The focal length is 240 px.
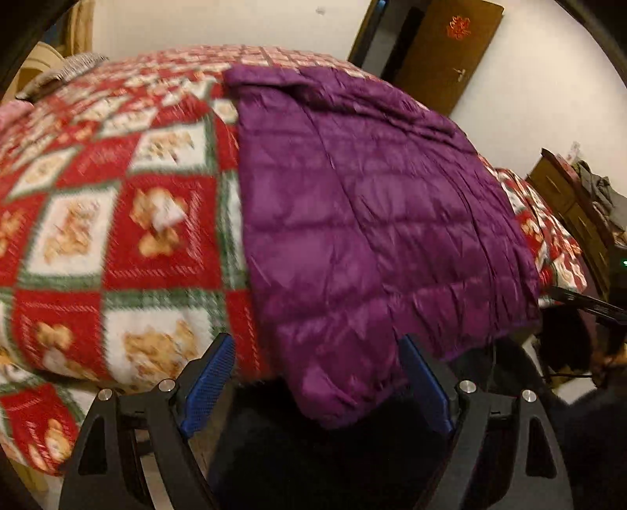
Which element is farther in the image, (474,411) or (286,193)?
(286,193)

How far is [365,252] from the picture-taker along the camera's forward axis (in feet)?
0.51

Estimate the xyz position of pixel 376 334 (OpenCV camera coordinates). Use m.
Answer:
(0.036, 0.038, 0.134)

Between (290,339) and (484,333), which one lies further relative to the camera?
(484,333)

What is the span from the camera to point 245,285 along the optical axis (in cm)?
13.5

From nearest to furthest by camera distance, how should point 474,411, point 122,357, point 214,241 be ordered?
point 474,411 < point 122,357 < point 214,241

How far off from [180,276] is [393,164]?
21.6 cm

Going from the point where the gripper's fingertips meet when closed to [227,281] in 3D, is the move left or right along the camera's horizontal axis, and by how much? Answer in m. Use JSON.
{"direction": "left", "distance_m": 0.049}

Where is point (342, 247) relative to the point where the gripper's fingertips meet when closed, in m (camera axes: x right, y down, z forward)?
(0.017, -0.048, 0.021)

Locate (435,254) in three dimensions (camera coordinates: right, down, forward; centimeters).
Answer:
(9.7, -1.1, 17.8)

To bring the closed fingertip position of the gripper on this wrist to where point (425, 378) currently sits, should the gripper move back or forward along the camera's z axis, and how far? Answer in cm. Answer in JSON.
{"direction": "back", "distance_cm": 5.5}

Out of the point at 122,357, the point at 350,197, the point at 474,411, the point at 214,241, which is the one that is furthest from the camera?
the point at 350,197

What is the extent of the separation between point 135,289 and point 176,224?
0.05m

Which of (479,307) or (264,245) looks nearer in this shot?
(264,245)

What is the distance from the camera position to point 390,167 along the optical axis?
0.719 ft

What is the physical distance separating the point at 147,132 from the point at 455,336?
321mm

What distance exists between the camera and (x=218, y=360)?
8.5cm

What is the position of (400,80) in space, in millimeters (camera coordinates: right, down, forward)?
(898, -1965, 1877)

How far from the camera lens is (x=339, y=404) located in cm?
11.3

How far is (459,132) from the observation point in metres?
0.37

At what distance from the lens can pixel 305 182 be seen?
0.17 meters

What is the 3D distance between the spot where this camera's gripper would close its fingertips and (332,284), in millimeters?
28

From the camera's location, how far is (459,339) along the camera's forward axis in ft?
0.52

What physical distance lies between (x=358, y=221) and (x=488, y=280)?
140 mm

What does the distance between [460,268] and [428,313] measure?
6.2 cm

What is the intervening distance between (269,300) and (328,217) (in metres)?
0.07

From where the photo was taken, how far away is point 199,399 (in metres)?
0.07
